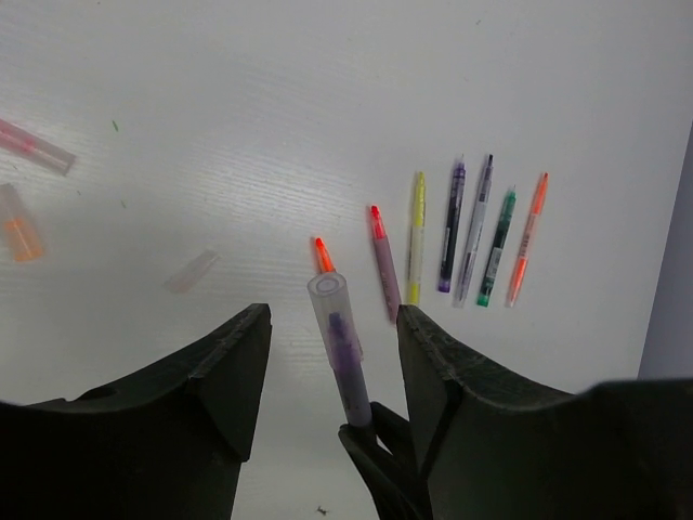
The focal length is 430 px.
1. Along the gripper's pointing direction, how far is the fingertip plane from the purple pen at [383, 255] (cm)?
13.6 centimetres
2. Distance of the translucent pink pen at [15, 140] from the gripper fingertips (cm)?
19.1 centimetres
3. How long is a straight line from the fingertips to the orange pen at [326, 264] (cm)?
16.3 centimetres
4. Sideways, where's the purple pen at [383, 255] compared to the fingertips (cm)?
3.3 centimetres right
